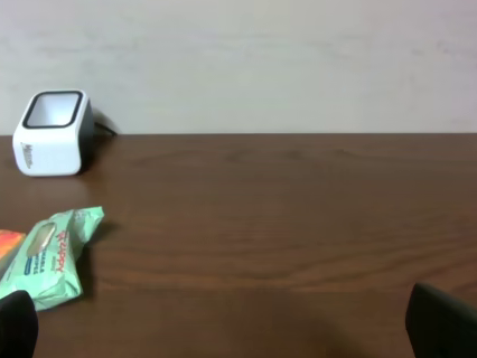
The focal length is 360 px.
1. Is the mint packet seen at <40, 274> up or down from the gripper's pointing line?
down
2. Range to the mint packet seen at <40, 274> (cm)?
29.2 centimetres
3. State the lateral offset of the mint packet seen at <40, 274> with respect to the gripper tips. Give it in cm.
14.2 centimetres left
